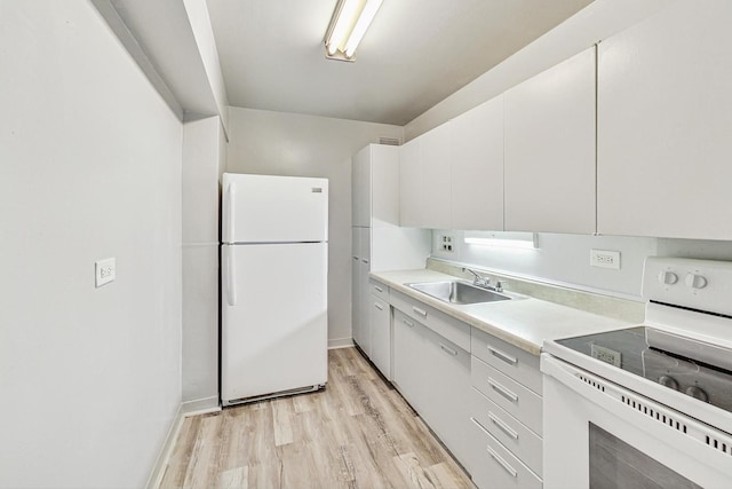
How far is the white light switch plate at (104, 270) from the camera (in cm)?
116.2
